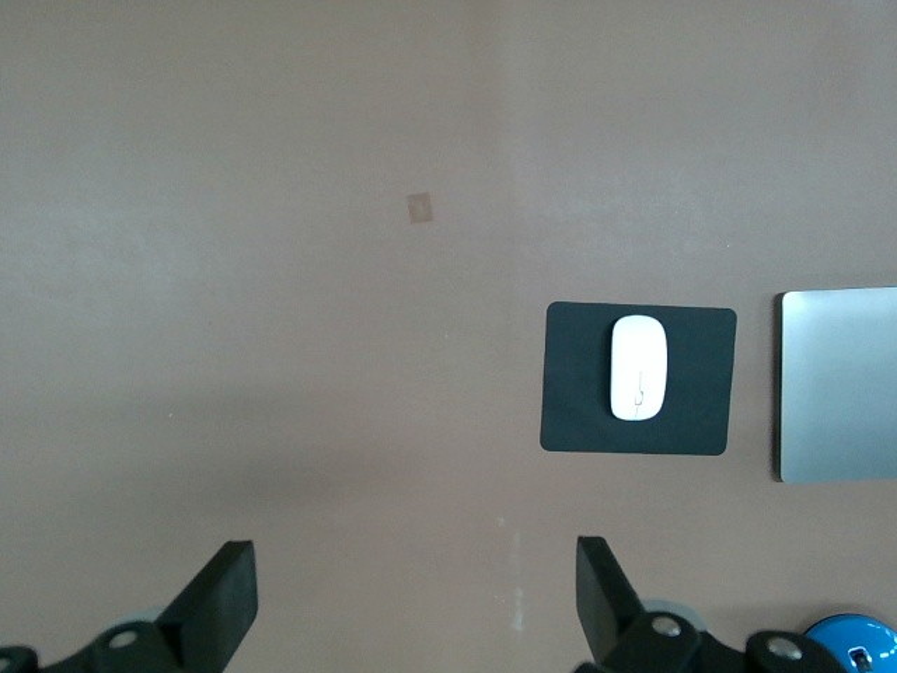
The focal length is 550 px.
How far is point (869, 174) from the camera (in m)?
0.577
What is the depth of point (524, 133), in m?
0.565
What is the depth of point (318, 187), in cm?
56.5
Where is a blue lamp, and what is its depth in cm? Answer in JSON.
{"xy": [855, 642], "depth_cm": 59.7}
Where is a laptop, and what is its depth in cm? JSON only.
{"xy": [838, 384], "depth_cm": 59.3}
